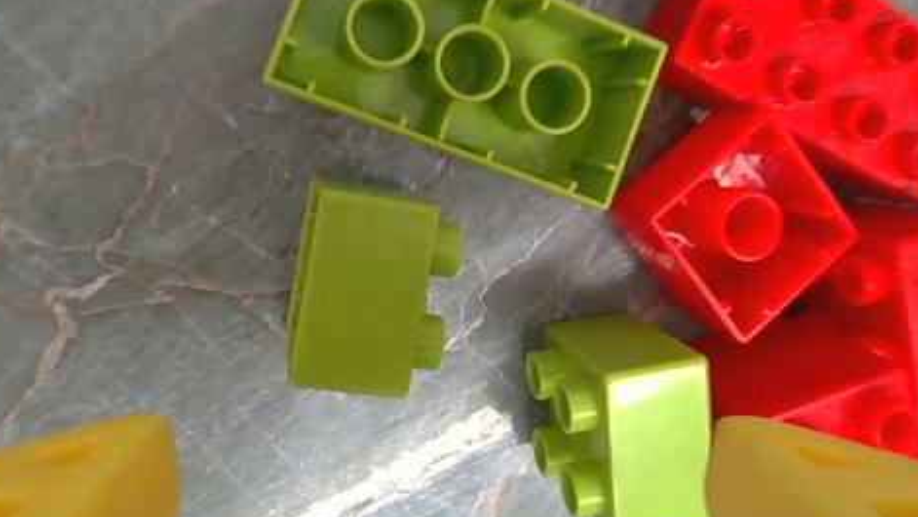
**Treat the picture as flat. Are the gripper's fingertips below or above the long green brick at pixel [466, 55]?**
The gripper's fingertips appear below the long green brick at pixel [466, 55] in the picture.

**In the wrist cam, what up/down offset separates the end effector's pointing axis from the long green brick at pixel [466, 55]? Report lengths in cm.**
Jog 3.0 cm up.

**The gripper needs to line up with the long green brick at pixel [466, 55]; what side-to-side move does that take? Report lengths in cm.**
It comes to 0.4 cm right.

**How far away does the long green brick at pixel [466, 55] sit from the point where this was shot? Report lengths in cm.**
Approximately 13.9 cm.

